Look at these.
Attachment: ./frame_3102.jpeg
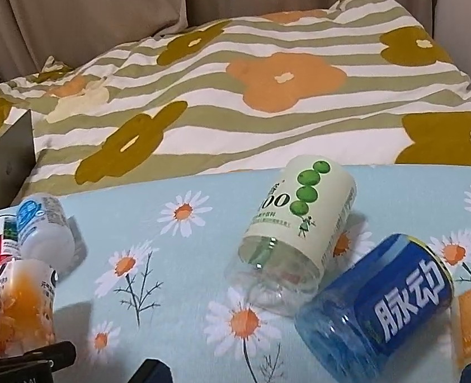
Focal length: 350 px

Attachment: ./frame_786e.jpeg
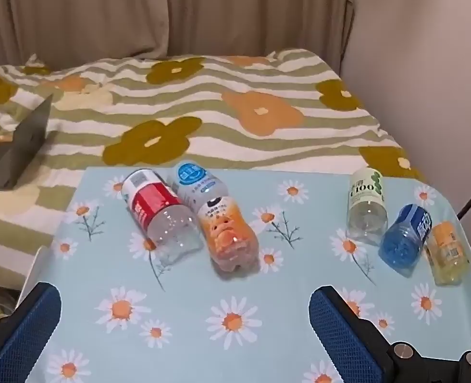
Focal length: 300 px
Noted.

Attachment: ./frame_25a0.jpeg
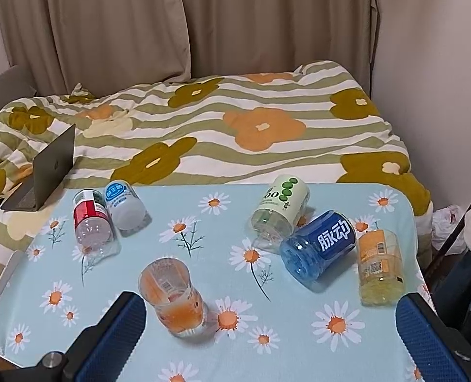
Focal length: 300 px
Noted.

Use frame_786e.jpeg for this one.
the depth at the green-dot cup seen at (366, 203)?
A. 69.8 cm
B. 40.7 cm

B

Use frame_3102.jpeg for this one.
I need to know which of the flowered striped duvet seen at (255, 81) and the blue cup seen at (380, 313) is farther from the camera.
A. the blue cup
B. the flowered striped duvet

B

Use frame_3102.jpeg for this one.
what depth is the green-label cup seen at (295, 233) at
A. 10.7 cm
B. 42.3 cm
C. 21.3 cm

C

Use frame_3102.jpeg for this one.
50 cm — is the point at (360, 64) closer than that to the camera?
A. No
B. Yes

A

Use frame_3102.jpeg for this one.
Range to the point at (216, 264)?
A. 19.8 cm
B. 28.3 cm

B

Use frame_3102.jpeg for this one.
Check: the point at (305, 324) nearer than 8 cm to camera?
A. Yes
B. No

B

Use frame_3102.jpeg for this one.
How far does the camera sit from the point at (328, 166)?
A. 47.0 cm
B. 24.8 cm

B

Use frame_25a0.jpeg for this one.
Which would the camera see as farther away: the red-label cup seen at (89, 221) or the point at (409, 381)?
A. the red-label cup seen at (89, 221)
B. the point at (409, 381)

A

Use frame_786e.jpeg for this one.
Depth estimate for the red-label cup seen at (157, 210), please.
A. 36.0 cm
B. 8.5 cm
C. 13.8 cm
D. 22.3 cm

A

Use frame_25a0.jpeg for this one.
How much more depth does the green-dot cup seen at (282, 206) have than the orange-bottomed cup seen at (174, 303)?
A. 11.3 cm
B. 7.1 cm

A

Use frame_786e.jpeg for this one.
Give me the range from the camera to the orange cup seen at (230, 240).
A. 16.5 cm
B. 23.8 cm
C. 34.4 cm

C

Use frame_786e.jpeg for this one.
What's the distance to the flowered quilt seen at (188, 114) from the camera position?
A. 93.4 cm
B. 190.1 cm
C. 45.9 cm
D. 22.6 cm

A

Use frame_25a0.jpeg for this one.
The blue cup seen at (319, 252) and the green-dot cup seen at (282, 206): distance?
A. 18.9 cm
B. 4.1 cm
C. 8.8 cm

C

